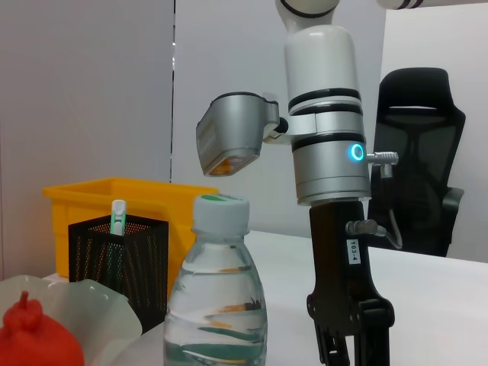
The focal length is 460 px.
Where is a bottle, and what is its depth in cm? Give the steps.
Pixel: (216, 322)
Edges: (176, 280), (259, 280)
Size in the image = 259 - 176 = 83 px
Physical size ≈ 4.7 cm
Distance = focal length · physical size / size in the image = 460 · 4.7 / 83 = 26.0 cm
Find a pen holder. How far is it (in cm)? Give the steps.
Pixel: (130, 263)
Edges: (69, 273), (166, 273)
Size in the image = 166 - 69 = 97 px
Physical size ≈ 9.6 cm
Distance = focal length · physical size / size in the image = 460 · 9.6 / 97 = 45.5 cm
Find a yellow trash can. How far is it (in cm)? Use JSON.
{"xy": [78, 202], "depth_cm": 57.8}
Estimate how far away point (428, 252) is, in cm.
210.2
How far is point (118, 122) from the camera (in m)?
0.790
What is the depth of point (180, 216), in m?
0.673
